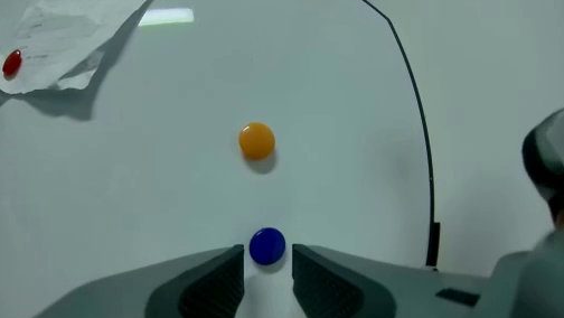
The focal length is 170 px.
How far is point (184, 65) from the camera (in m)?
0.12
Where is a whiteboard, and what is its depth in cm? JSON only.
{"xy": [334, 65], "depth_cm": 19.3}
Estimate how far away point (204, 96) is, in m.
0.13
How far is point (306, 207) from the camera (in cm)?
14.4
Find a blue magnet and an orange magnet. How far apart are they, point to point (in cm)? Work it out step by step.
Blue magnet: at (268, 248), depth ≈ 12.0 cm
Orange magnet: at (257, 139), depth ≈ 12.7 cm
Gap across the image ≈ 8.3 cm
Depth gap = 12.7 − 12.0 = 0.7 cm
Straight-line distance = √(gap across the image² + depth gap²) = √(8.3² + 0.7²) = 8.3 cm
